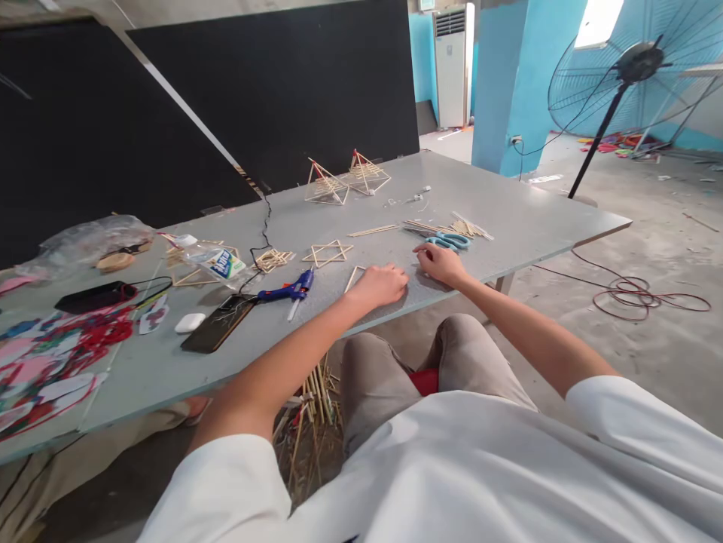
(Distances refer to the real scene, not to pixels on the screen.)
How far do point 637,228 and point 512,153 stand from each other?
128.3 cm

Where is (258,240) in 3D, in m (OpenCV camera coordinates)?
(-0.315, -0.129, 0.847)

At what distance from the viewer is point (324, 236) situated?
30.51 inches

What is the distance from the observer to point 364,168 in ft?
3.020

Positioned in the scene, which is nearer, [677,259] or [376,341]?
[376,341]

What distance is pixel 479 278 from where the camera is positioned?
18.45 inches

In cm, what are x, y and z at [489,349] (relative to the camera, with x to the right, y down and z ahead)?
(32.9, 26.7, 58.5)

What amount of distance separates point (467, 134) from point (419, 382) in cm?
436.1

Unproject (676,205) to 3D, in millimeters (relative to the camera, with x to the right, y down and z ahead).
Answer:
(2335, -652, 1423)

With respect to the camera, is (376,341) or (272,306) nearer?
(272,306)

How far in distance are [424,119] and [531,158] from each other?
2613 millimetres

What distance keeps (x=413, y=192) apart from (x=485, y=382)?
2.583 ft

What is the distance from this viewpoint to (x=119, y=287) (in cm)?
77.2

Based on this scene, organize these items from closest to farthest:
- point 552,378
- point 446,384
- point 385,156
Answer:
point 552,378 < point 446,384 < point 385,156

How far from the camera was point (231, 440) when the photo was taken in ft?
0.848

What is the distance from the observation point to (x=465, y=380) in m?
0.538

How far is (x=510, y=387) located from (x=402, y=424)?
0.272m

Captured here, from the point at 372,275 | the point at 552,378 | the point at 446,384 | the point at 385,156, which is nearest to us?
the point at 552,378

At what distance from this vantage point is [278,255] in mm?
738

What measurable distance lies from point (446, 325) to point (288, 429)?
35.71 inches

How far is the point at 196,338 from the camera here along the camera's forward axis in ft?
1.908

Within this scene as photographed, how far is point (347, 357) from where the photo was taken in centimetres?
70.9
